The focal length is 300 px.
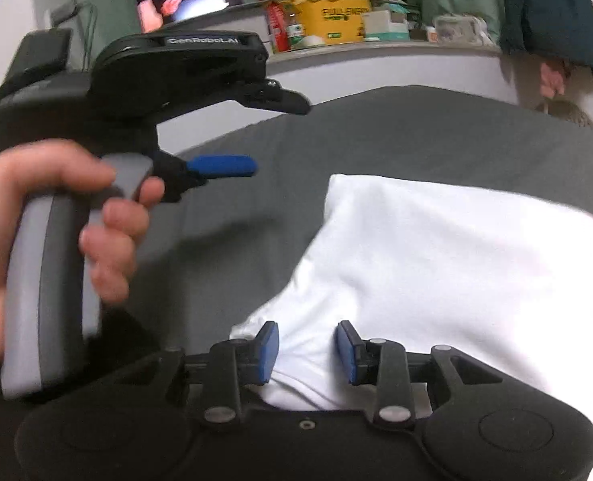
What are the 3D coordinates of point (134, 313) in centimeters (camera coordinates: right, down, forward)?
(-13.7, 5.9, 22.1)

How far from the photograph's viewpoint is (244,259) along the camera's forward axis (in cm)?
25.1

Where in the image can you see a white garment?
(442, 270)

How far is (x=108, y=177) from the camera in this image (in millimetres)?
125

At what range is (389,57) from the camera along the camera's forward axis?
686 millimetres

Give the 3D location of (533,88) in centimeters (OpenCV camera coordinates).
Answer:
(116.2, -78.8, 98.9)

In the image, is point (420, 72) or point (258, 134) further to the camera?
point (420, 72)

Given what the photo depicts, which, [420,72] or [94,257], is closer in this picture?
[94,257]

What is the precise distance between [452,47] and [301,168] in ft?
2.94

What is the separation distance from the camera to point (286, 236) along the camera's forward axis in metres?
0.27

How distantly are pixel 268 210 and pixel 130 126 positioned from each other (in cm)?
18.2

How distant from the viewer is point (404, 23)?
2.881 feet

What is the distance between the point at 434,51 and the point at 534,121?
0.49m

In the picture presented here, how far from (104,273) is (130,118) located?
0.09 meters

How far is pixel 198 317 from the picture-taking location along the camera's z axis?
0.679ft

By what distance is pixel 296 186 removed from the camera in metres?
0.34

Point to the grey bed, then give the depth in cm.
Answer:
(422, 133), 41.0 cm

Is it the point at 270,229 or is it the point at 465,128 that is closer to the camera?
the point at 270,229

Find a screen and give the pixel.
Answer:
(190, 3)

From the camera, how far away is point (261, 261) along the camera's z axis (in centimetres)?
24.6

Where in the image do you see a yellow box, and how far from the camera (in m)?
[334,19], 0.868 m
